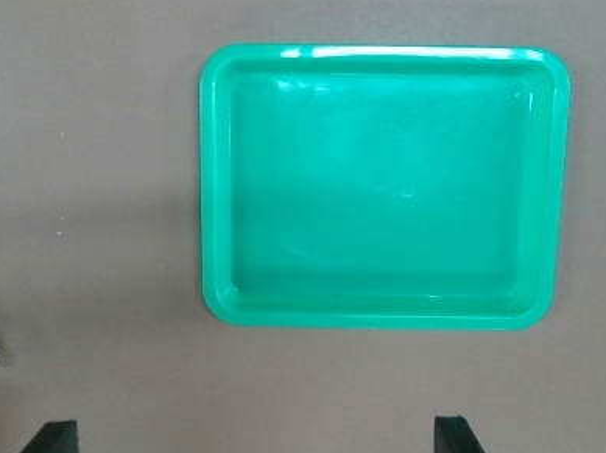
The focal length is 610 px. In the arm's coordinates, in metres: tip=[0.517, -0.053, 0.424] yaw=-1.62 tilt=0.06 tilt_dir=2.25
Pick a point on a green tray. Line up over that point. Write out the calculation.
Green tray: pixel (384, 179)
Spot straight below the gripper: (301, 202)
Error right in the picture: about 0.079 m
Error up in the picture: about 0.021 m
Picture right, in the arm's axes = (cos(yaw), sin(yaw)) = (cos(-1.62), sin(-1.62)) = (-0.049, -0.999)
Picture up, in the arm's axes = (-sin(yaw), cos(yaw)) = (0.999, -0.049)
Move = error right * picture right + error up * picture up = 0.079 * (-0.049, -0.999) + 0.021 * (0.999, -0.049) = (0.017, -0.080) m
New position = tip + move = (0.517, -0.053) + (0.017, -0.080) = (0.534, -0.133) m
Length of the move = sqrt(0.017^2 + (-0.080)^2) = 0.082 m
Lined up before the move (within 0.02 m)? 0.082 >= 0.02, so no
